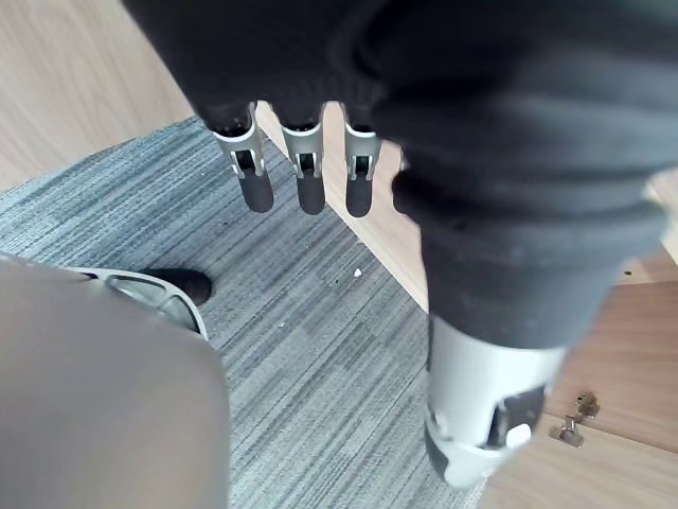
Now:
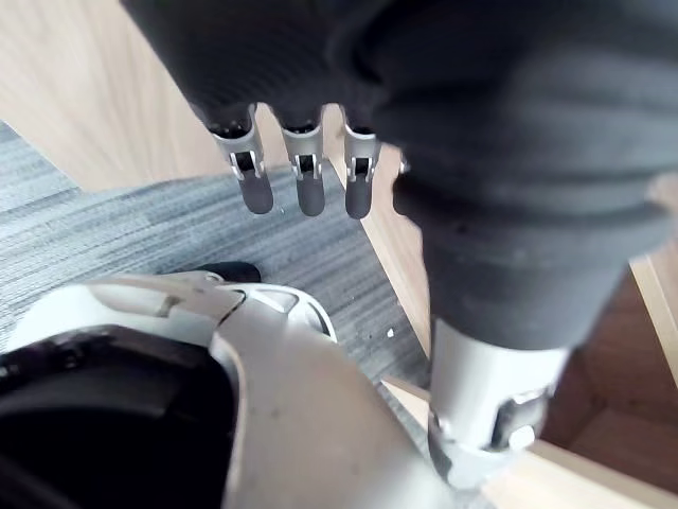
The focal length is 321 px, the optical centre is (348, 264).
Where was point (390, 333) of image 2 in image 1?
[357, 273]
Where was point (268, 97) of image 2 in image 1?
on the gripper
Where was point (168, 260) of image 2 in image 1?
[90, 256]
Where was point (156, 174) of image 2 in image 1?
[33, 162]
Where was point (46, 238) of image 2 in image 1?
out of view
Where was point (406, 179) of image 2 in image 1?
on the gripper
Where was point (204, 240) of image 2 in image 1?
[123, 225]
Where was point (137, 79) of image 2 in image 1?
out of view
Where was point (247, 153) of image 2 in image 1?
on the gripper
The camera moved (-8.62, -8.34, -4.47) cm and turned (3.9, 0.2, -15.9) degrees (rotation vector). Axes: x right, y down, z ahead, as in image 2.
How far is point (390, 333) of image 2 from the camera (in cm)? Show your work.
Same point in image 1: (357, 273)
Lens distortion: small
Without the rotation = (357, 273) rotated by (-3.9, -0.2, 15.9) degrees = (350, 297)
Disparity in x = 350 - 390 = -40 px
Pixels from centre = 350 - 348 = 2 px
Depth = (focal length * move right - pixels from centre * move ahead) / disparity = (321 * (-8.62) - 2 * (-4.47)) / (-40) = (-2767.02 - (-8.94)) / (-40) = -2758.08 / (-40) = 69.0 cm
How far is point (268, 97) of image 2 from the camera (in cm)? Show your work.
Same point in image 1: it moves with the camera, so can't triangulate
Depth ~ 7.0 cm
